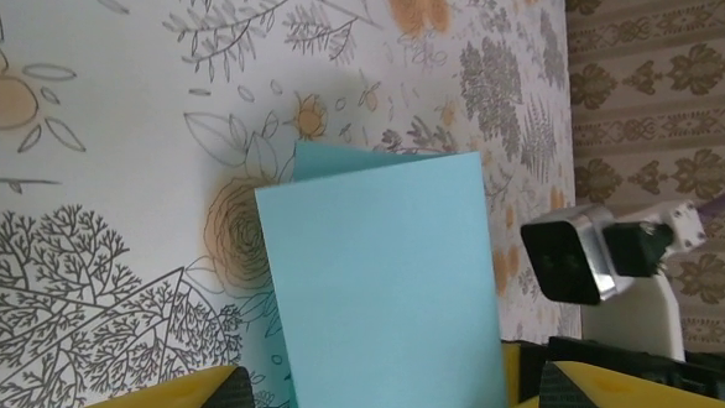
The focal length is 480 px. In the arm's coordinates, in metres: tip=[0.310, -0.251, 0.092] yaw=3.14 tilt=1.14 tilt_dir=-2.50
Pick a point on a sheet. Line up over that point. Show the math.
Sheet: pixel (382, 319)
Going straight down, the gripper lands at: (155, 354)
Error right in the picture ~ 0.053 m
Error up in the picture ~ 0.007 m
Picture right, in the arm's axes = (cos(yaw), sin(yaw)) = (cos(3.14), sin(3.14)) = (-1.000, 0.002)
Picture up, in the arm's axes = (-sin(yaw), cos(yaw)) = (-0.002, -1.000)
Move = error right * picture right + error up * picture up = 0.053 * (-1.000, 0.002) + 0.007 * (-0.002, -1.000) = (-0.053, -0.007) m
Target = tip + move = (0.310, -0.251) + (-0.053, -0.007) = (0.257, -0.258) m
Length of the move = sqrt((-0.053)**2 + (-0.007)**2) = 0.053 m
Lined up before moving (within 0.02 m)? 0.053 >= 0.02, so no
